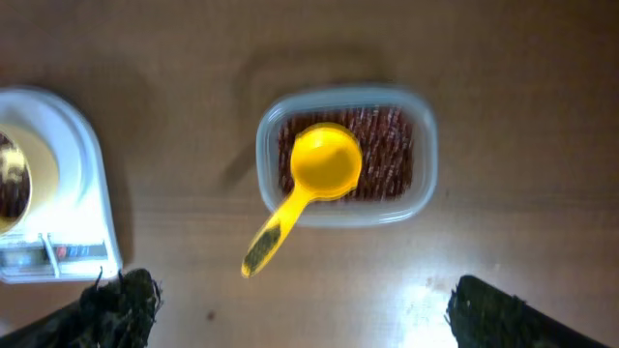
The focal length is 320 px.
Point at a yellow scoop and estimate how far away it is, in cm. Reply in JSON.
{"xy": [325, 159], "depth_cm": 29.1}
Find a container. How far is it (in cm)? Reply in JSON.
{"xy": [351, 214], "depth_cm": 29.2}
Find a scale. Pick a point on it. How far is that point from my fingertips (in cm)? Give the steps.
Where the fingertips would meet: pixel (306, 288), depth ≈ 9.5 cm
Scale: pixel (59, 246), depth ≈ 36.7 cm
Ahead = object depth - fingertip depth = 36.7 - 9.5 = 27.2 cm
Right of the fingertips ≈ -29.2 cm
Down from the fingertips ≈ 5.2 cm
Straight-line distance = sqrt(ahead^2 + right^2 + down^2) = sqrt(27.2^2 + (-29.2)^2 + 5.2^2) = 40.2 cm
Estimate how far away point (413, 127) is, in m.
0.296
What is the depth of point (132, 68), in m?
0.353
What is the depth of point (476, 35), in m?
0.327
